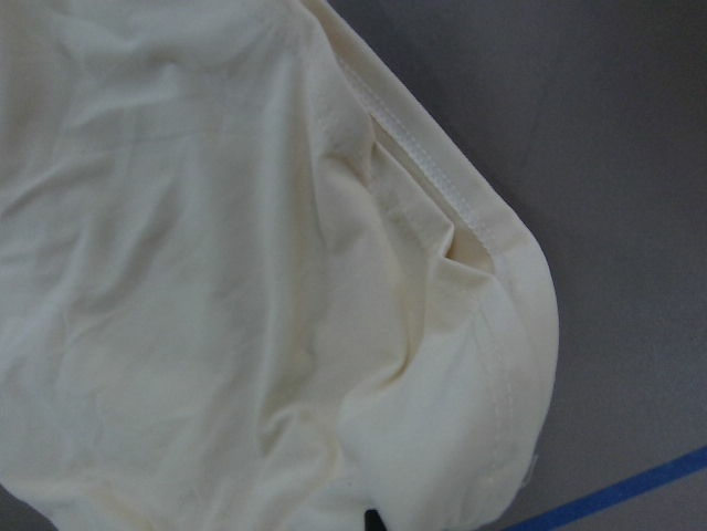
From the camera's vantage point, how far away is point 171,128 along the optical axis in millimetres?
234

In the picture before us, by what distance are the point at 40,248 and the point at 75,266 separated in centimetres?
2.0

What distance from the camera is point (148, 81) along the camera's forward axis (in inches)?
9.06

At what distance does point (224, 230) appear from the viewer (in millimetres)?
240

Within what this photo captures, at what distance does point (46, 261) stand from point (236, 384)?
0.372 feet

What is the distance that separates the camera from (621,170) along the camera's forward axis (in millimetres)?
218

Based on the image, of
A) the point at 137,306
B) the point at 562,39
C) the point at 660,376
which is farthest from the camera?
the point at 137,306

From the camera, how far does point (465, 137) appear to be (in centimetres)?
22.5

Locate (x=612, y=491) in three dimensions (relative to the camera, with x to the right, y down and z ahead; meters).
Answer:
(0.124, 0.110, 0.246)

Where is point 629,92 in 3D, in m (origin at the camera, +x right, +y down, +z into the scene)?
(0.114, -0.071, 0.213)

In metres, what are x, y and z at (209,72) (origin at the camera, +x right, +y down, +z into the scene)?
(-0.064, -0.084, 0.225)

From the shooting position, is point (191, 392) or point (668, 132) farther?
point (191, 392)

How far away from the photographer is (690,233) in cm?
21.9

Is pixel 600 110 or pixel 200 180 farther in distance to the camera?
pixel 200 180

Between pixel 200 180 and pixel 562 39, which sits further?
pixel 200 180

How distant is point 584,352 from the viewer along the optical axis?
23.6 cm

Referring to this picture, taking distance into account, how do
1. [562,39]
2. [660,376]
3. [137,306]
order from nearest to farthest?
[562,39] → [660,376] → [137,306]

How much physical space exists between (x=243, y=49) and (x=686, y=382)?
24.7cm

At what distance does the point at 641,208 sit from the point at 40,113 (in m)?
0.276

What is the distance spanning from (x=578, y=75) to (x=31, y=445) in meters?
0.332

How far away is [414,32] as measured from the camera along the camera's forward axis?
0.220 m

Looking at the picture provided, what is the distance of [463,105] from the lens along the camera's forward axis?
0.223 m

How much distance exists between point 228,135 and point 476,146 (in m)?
0.111
